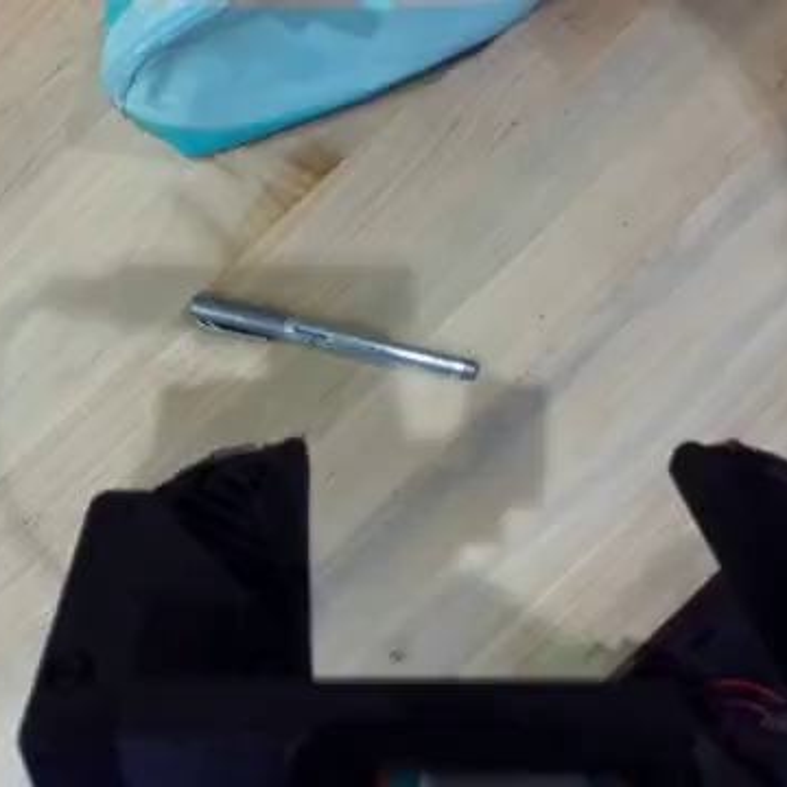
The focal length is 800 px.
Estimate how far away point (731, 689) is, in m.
0.409
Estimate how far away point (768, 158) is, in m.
0.403
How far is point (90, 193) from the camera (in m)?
0.374
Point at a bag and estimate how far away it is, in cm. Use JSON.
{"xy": [276, 66], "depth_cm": 32.6}
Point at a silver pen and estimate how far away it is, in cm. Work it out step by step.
Pixel: (331, 339)
Endpoints: (188, 306), (480, 373)
Size in the image = √((480 - 188)² + (373 - 306)²) = 300 px
Physical size ≈ 14.4 cm
Distance from the camera = focal length · physical size / size in the image = 800 · 14.4 / 300 = 38.4 cm
